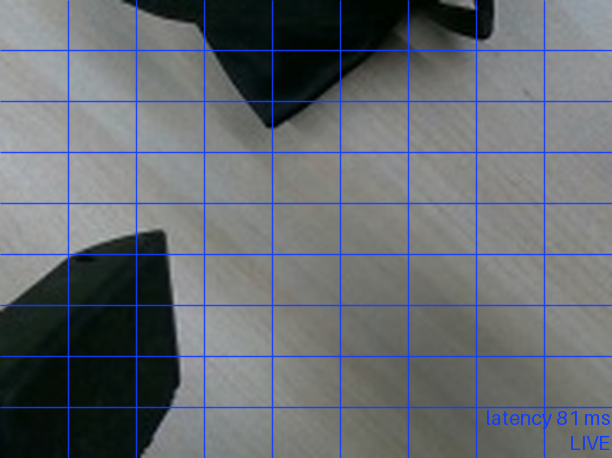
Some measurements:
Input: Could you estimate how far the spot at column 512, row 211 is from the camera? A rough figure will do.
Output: 6 inches
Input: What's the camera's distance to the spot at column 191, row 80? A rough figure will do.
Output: 6 inches
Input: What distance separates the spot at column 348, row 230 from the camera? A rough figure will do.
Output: 6 inches
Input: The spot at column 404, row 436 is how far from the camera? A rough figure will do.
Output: 6 inches
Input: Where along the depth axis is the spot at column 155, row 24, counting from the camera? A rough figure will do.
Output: 6 inches
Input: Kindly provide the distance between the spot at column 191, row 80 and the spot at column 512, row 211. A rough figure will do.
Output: 3 inches
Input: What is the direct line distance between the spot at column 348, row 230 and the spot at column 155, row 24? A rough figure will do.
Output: 2 inches
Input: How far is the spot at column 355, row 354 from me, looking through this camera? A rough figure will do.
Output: 6 inches
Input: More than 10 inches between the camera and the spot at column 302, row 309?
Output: no
